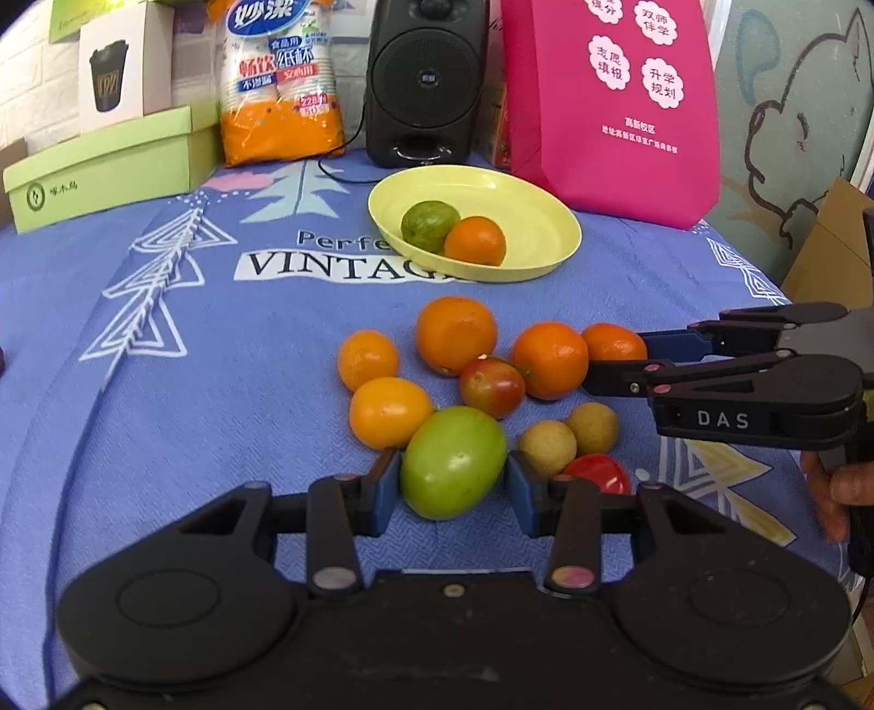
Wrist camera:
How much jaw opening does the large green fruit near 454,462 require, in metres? Close to 0.034 m.
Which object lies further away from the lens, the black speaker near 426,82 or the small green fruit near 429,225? The farther one is the black speaker.
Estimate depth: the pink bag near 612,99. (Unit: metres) Roughly 0.368 m from the viewpoint.
